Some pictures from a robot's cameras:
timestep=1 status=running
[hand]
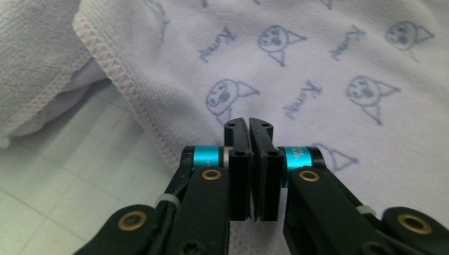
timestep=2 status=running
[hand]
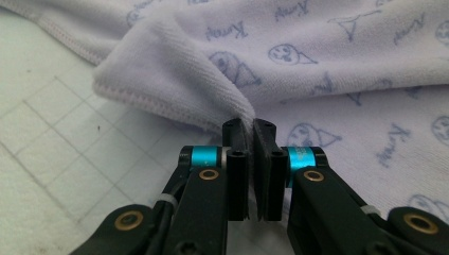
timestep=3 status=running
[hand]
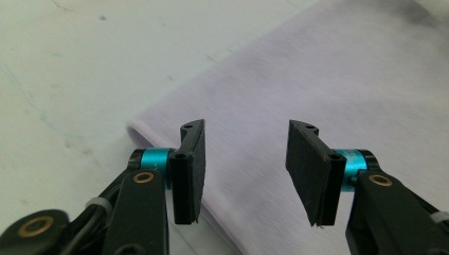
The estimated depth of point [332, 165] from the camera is 2.8 in.
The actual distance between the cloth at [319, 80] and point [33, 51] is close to 9.7 in.
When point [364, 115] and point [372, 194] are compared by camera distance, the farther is point [364, 115].
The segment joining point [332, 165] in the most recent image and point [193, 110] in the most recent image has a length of 4.8 in.
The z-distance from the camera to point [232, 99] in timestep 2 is 3.9 in.
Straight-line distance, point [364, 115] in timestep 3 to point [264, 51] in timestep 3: 4.1 in.
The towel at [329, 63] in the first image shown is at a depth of 5.8 in.
